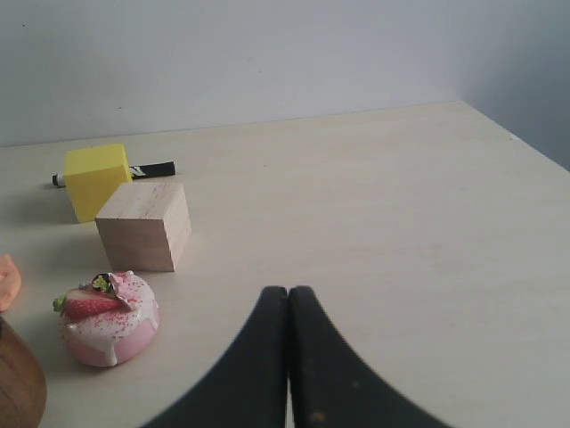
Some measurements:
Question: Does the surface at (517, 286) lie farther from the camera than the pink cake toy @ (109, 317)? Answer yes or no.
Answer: yes

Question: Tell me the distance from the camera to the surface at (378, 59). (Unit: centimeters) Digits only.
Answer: 67.9

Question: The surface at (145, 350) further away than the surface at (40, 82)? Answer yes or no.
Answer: no

